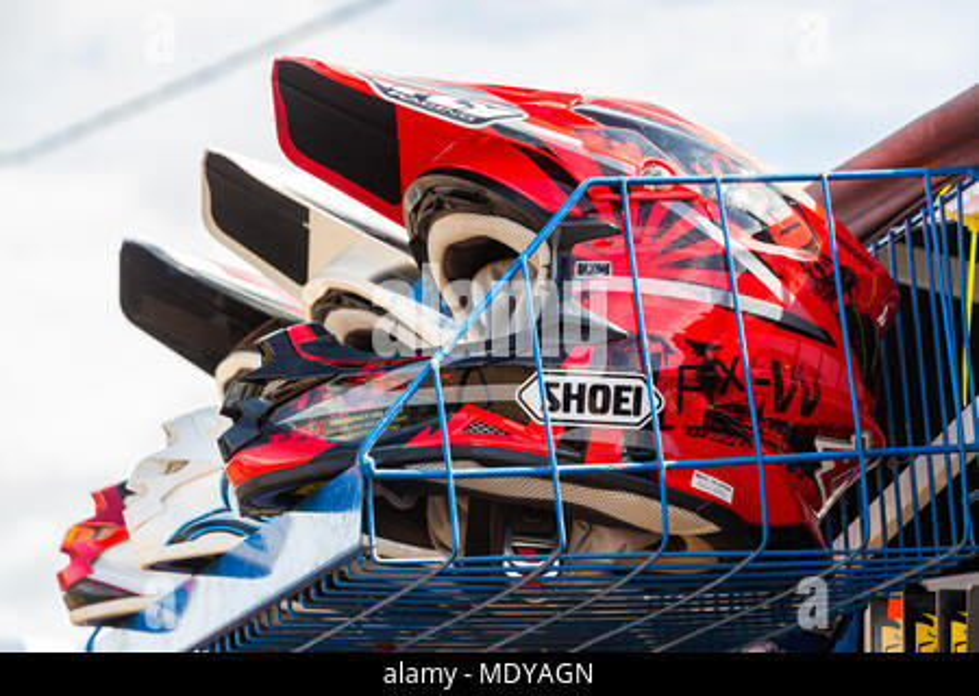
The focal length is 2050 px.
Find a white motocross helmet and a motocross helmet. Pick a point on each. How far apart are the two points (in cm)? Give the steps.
White motocross helmet: at (186, 499), depth: about 173.1 cm
Motocross helmet: at (584, 272), depth: about 118.2 cm
Gap across the image: about 35.4 cm
Depth gap = 173.1 - 118.2 = 54.9 cm
Total distance = sqrt(gap across the image^2 + depth gap^2) = sqrt(35.4^2 + 54.9^2) = 65.3 cm
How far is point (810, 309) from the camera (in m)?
1.22
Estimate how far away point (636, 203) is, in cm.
118.8
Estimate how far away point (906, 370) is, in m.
1.39
